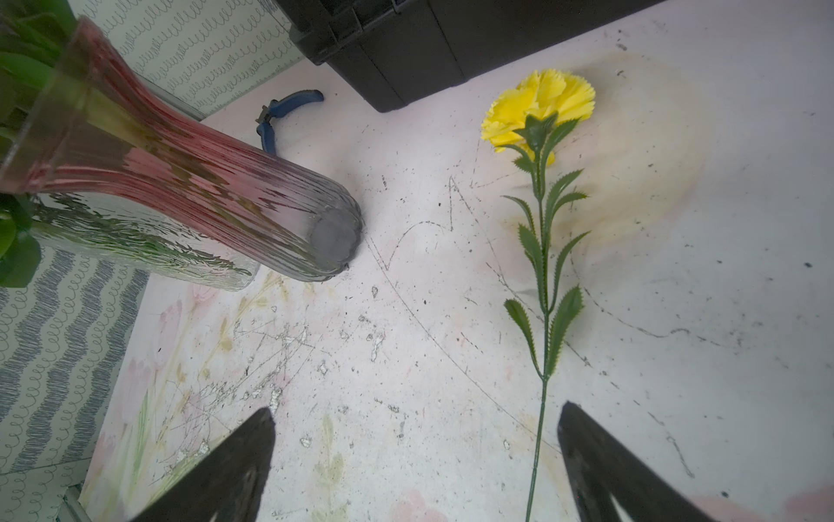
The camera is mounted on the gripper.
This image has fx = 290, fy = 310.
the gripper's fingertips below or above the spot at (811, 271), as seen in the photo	below
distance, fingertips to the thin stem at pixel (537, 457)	5 inches
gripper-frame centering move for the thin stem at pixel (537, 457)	right by 3 inches and down by 4 inches
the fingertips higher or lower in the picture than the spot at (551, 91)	lower
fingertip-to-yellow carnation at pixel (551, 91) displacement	right by 3 inches, up by 4 inches and forward by 6 inches
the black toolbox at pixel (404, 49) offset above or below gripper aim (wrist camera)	up by 5 inches
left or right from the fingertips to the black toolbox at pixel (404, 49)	left
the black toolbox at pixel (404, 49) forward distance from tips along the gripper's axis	9 inches
